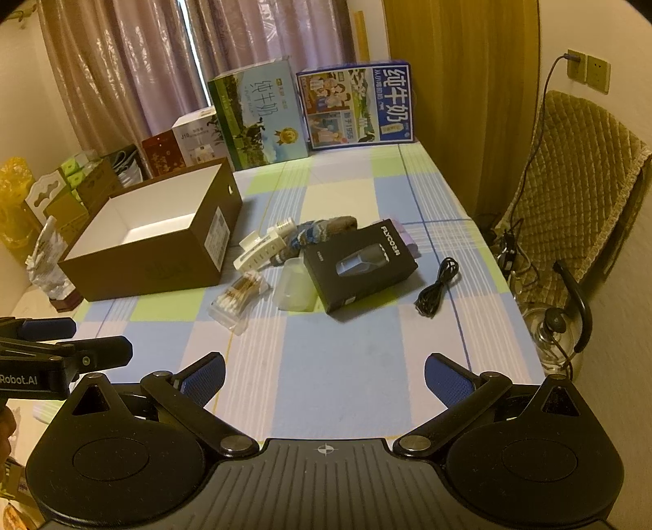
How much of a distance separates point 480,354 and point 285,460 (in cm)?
32.2

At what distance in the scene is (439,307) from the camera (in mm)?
370

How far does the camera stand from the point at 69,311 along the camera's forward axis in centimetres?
91.8

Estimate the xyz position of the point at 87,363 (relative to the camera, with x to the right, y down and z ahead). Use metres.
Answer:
(-0.137, 0.047, 0.132)

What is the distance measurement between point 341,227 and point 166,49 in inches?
61.92

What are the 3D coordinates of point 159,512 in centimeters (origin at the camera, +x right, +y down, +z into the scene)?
(-2.7, 3.8, 3.4)

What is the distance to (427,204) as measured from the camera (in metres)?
0.528

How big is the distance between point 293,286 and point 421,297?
18.1 centimetres

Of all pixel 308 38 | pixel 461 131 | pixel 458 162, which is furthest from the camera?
pixel 308 38

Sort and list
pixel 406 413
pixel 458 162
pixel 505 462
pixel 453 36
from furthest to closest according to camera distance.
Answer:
pixel 458 162 > pixel 453 36 > pixel 406 413 > pixel 505 462

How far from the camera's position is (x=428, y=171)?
611mm

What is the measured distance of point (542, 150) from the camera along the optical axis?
2.160 feet

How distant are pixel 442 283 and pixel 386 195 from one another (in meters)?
0.259

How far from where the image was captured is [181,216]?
25.20 inches

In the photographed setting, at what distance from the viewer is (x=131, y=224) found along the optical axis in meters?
0.643

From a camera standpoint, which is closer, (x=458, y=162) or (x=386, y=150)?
(x=386, y=150)

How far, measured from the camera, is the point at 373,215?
0.528 m

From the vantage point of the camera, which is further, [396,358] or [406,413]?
[396,358]

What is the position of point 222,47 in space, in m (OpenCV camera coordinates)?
(-0.524, -1.192, 1.146)

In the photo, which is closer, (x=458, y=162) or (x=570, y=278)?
(x=570, y=278)

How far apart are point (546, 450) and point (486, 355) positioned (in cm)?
30.1

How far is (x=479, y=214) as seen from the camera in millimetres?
1003

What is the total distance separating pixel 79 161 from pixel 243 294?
4.837ft
